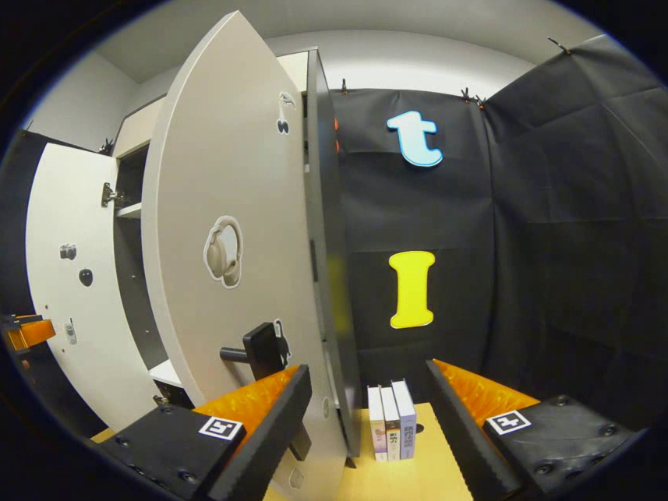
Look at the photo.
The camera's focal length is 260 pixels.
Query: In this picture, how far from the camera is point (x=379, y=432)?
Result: 41.0 centimetres
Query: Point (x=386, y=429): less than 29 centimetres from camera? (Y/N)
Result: N
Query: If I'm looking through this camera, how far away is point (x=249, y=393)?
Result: 10.3 centimetres
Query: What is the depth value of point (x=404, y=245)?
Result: 90.3 centimetres
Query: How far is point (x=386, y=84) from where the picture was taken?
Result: 92.1 centimetres
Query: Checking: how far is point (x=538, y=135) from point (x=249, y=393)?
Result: 102.6 centimetres
